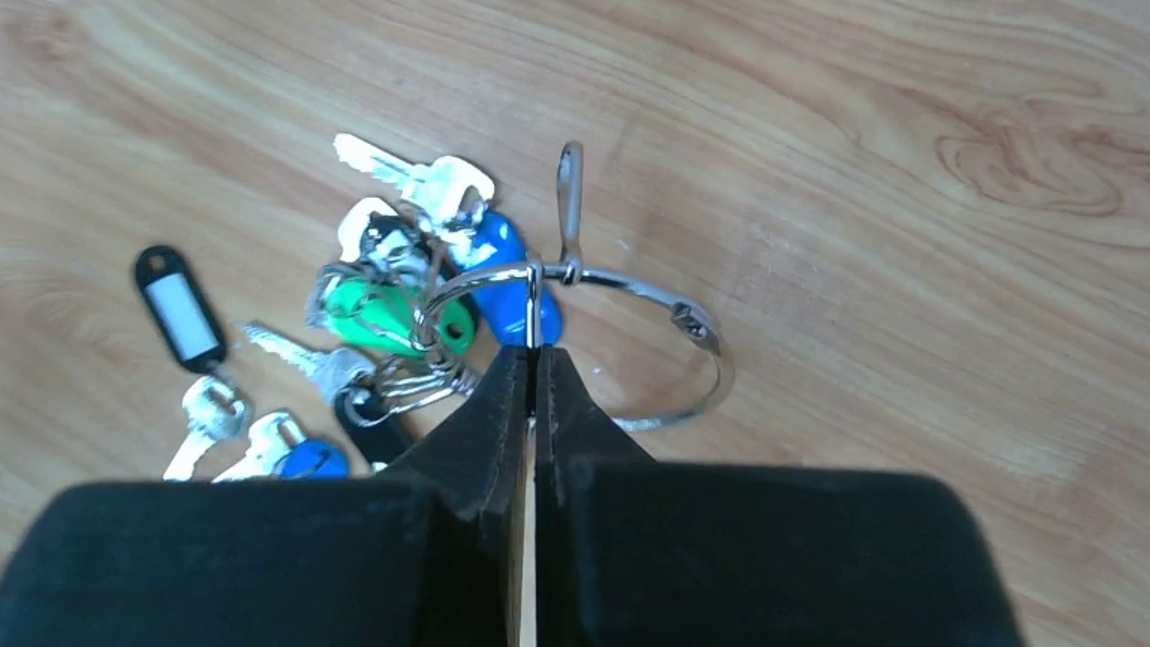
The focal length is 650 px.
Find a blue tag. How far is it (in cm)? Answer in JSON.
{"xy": [508, 310], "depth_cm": 19.8}
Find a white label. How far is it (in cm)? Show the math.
Pixel: (183, 312)
Endpoints: (163, 278), (201, 353)
Apparent size = √((201 - 163)² + (353 - 278)²) = 84 px
Real size ≈ 2.9 cm
Depth = focal length × real size / apparent size = 650 × 2.9 / 84 = 22.4 cm
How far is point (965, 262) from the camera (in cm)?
17.3
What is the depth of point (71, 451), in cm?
25.8
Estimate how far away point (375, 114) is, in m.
0.198
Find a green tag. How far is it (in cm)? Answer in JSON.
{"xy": [387, 315], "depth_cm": 20.3}
